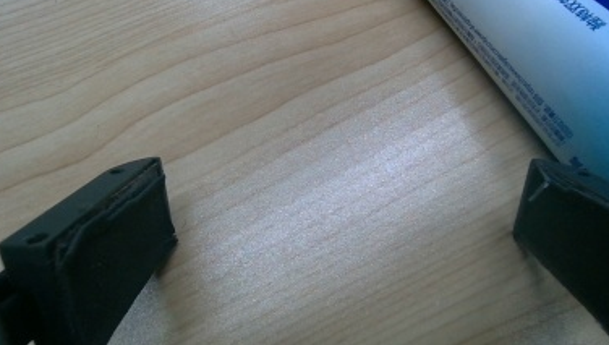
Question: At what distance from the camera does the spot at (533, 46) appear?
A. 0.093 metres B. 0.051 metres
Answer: A. 0.093 metres

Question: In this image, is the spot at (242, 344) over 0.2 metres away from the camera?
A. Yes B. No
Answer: B. No

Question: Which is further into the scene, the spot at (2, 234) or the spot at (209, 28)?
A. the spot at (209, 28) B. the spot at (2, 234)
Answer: A. the spot at (209, 28)

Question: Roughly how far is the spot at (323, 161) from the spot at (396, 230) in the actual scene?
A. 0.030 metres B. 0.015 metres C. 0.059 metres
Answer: A. 0.030 metres

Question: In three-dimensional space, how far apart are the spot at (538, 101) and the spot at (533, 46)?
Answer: 0.015 metres.

